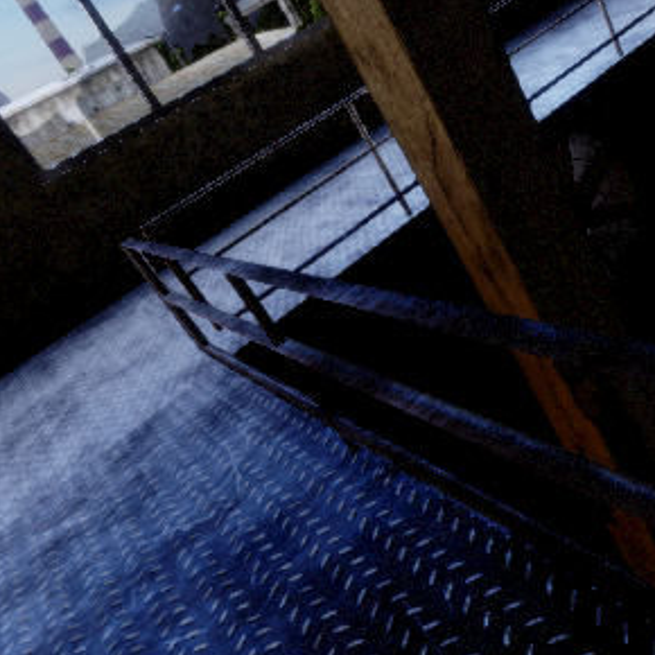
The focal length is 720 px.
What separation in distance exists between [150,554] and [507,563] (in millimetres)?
1250

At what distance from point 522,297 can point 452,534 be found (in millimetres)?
2021

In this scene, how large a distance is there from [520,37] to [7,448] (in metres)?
5.32

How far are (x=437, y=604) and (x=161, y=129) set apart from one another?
15.7 feet

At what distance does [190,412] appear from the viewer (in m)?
3.13

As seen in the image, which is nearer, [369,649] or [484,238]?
[369,649]

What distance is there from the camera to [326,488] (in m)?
2.10

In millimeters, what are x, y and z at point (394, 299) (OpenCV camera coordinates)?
(113, -47, 1161)

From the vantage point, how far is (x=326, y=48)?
5.99m

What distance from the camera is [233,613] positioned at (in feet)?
6.22

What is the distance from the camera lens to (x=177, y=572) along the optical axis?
2.19 m

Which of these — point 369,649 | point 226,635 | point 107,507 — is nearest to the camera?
point 369,649

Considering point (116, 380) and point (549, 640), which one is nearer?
point (549, 640)

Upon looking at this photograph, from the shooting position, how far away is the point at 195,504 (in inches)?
96.8

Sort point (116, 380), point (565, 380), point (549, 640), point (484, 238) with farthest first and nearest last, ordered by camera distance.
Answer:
1. point (116, 380)
2. point (565, 380)
3. point (484, 238)
4. point (549, 640)

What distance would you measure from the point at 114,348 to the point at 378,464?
2.87 metres

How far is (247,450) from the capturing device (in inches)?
101

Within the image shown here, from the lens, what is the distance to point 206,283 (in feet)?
15.6

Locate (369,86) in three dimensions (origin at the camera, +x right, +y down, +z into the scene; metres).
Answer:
(0.21, -1.13, 3.36)

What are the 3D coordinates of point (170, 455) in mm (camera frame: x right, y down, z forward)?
(-540, 459, 2884)

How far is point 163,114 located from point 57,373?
6.86ft

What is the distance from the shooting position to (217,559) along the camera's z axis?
83.9 inches

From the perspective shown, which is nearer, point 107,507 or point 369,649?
point 369,649
